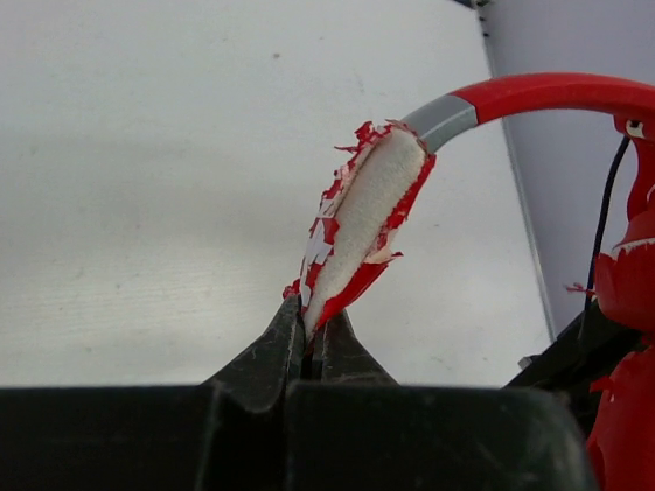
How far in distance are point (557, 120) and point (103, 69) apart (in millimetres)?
630

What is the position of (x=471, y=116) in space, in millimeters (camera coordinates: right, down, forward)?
(34, -30, 108)

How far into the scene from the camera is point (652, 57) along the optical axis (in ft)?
1.971

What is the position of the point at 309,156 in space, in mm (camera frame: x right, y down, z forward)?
(-18, -91, 477)

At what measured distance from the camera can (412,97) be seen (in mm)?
593

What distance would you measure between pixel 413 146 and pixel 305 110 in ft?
1.321

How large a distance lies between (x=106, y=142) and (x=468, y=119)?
0.336 meters

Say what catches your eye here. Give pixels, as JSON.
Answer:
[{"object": "thin black cable", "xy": [601, 225]}, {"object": "band", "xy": [361, 218]}]

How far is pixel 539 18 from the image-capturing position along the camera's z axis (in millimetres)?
721

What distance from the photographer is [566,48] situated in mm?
688

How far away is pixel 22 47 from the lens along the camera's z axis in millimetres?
349

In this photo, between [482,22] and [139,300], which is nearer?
[139,300]

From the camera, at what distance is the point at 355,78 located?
0.542 meters

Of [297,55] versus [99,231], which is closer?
[99,231]

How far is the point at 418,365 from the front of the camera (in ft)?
1.617

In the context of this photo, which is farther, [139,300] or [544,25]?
[544,25]

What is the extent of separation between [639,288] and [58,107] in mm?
388

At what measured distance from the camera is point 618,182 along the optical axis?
0.634 m
